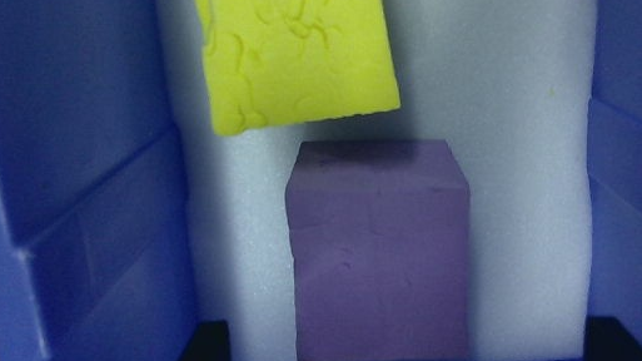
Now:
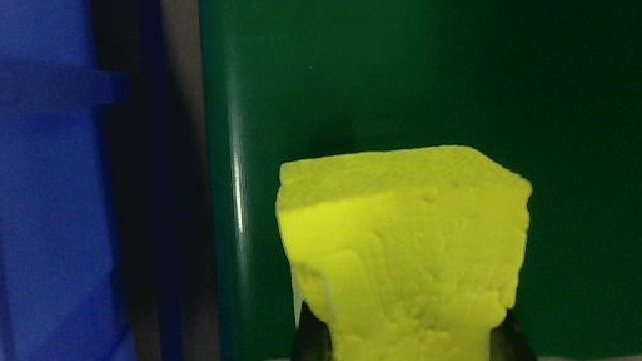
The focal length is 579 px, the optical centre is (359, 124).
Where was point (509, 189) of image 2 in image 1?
moved
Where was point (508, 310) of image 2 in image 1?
on the gripper
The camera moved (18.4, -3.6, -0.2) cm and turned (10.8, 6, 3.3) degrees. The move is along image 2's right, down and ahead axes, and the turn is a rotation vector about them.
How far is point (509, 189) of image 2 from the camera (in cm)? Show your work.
Match in image 1: it moved, so can't triangulate
Depth ≈ 13.8 cm
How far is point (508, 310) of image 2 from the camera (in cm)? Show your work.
Match in image 1: it moves with the camera, so can't triangulate
Depth ≈ 14.0 cm
